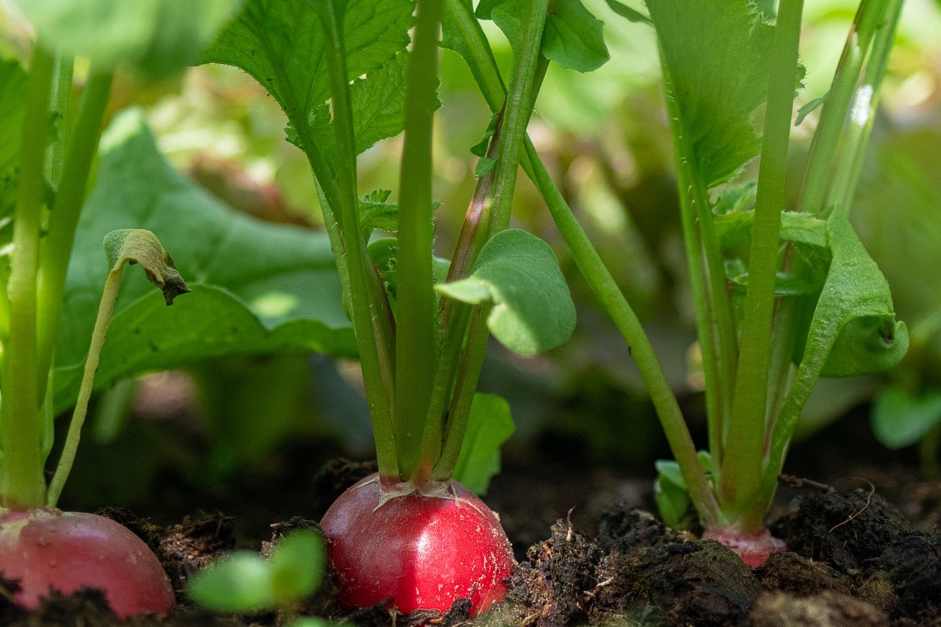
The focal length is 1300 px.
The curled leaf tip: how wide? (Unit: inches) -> ~0.3 in
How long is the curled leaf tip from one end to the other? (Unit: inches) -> ~0.5 in
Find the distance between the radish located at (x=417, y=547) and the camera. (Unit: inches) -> ~6.7 in
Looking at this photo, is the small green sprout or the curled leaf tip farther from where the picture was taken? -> the curled leaf tip
